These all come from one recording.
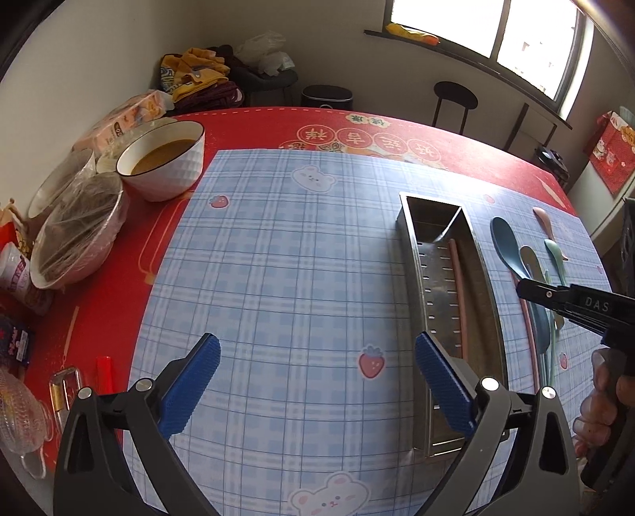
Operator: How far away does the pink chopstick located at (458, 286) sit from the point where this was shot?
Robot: The depth is 24.9 centimetres.
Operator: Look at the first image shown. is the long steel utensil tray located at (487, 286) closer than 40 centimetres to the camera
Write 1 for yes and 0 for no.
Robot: 1
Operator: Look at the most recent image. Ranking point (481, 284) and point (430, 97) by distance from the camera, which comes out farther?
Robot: The farther one is point (430, 97).
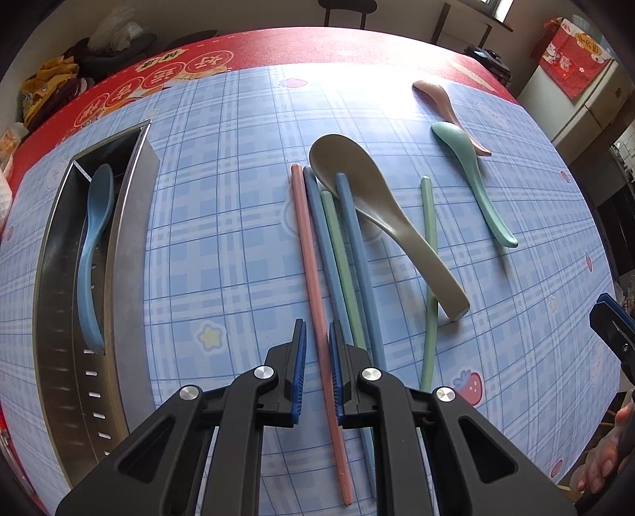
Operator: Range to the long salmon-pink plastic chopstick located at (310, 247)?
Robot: It's about 14.2 centimetres away.
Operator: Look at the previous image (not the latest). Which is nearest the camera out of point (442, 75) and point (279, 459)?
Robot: That's point (279, 459).
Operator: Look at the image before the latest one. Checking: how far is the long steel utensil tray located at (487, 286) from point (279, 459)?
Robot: Close to 26.2 centimetres.
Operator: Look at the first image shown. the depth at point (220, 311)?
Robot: Somewhere near 22.6 centimetres.
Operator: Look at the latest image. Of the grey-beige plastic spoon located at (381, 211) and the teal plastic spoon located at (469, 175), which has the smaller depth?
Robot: The grey-beige plastic spoon is closest.
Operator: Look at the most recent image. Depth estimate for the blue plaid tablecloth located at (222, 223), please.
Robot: Estimated at 14.6 centimetres.
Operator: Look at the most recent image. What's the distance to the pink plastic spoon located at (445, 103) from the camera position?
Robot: The camera is 20.2 centimetres from the pink plastic spoon located at (445, 103).
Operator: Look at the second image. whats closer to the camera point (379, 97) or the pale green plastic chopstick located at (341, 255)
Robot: The pale green plastic chopstick located at (341, 255) is closest.
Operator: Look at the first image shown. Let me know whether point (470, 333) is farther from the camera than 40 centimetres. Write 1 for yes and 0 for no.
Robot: 0
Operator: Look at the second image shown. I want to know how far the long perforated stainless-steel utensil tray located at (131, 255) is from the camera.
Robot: Around 11.4 centimetres.
